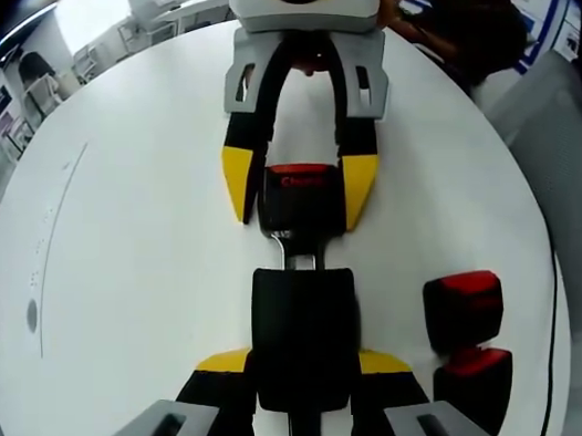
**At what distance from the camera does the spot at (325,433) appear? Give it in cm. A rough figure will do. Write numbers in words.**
nine centimetres

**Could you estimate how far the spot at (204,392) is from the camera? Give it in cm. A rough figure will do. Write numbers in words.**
six centimetres

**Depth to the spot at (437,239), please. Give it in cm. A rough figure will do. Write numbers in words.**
fourteen centimetres

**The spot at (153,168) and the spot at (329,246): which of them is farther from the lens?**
the spot at (153,168)

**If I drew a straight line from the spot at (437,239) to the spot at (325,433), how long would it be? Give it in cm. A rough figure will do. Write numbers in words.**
fifteen centimetres

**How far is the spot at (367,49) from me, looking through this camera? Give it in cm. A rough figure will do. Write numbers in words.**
eleven centimetres

